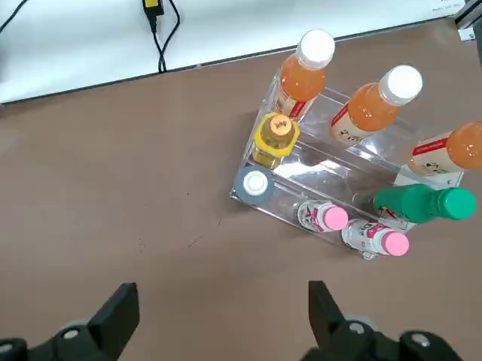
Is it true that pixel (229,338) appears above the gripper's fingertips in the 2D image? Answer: No.
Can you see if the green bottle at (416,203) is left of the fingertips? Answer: No.
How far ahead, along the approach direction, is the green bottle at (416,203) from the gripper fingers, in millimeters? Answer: 301 millimeters.
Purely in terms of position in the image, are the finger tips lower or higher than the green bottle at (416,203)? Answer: Lower.
